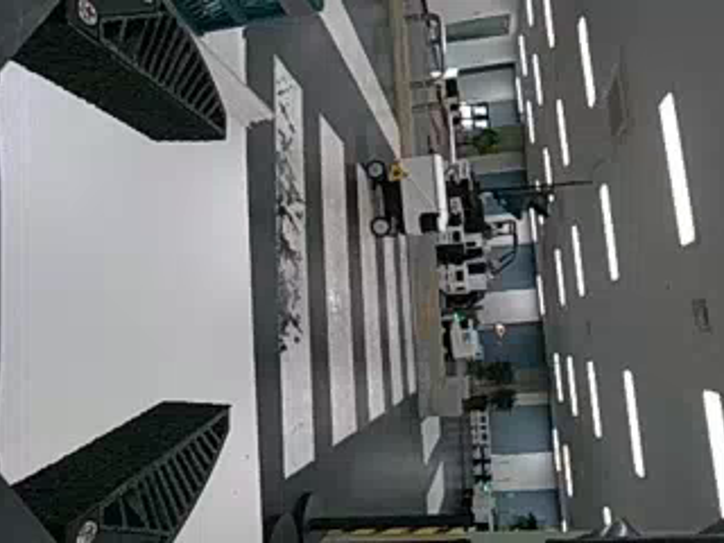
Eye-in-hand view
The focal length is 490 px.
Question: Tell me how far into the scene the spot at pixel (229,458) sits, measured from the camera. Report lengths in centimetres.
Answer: ~58.8 centimetres

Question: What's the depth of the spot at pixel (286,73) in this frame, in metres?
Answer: ~2.924 metres

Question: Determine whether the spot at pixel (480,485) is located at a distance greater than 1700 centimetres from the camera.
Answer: No

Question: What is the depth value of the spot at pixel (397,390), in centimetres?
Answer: ~517.9 centimetres

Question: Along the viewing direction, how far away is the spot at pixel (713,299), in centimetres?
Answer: ~338.5 centimetres

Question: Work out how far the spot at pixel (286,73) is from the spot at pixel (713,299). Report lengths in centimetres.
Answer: ~336.9 centimetres

